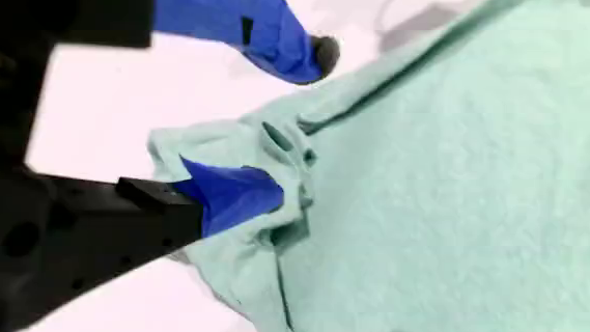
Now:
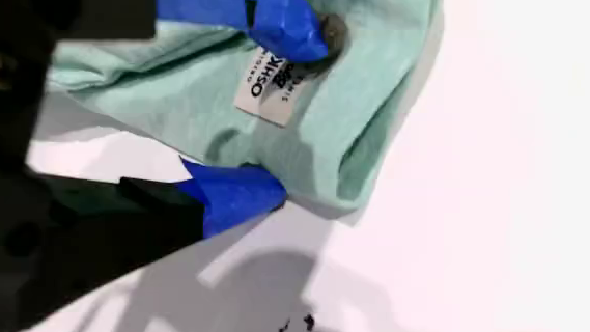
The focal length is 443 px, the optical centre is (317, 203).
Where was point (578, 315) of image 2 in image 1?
out of view
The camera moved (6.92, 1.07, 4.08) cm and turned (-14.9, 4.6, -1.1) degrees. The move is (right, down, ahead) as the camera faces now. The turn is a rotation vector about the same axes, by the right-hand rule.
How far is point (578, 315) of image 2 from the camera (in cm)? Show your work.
Match in image 1: out of view, so can't triangulate
Depth by eye ≈ 8.9 cm
